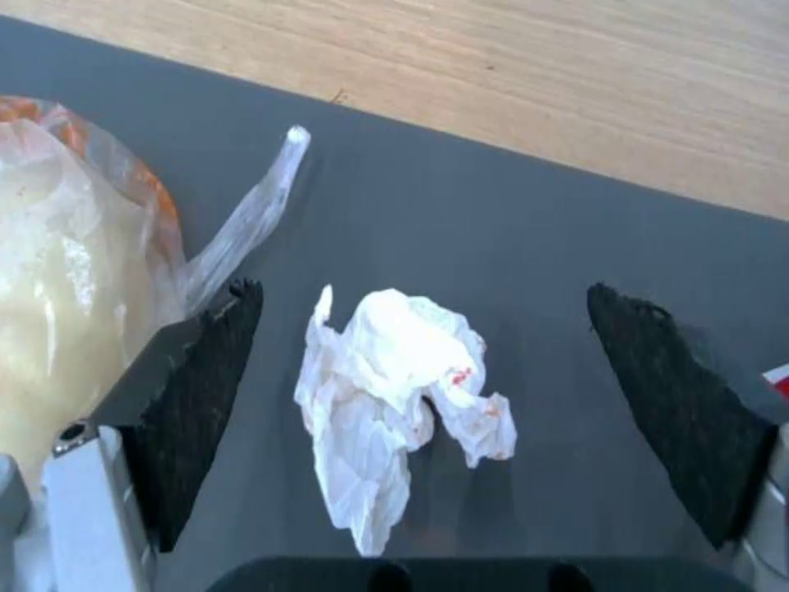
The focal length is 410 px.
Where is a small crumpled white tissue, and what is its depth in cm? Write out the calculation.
Pixel: (394, 394)
Edge pixels: (309, 434), (485, 380)
Size in the image = sqrt((485 - 309)**2 + (434 - 380)**2) = 184 px
Physical size ~ 4.9 cm
Depth = focal length * physical size / size in the image = 410 * 4.9 / 184 = 10.9 cm
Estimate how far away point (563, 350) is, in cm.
16.5
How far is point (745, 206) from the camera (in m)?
0.23
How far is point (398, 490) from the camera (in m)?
0.12
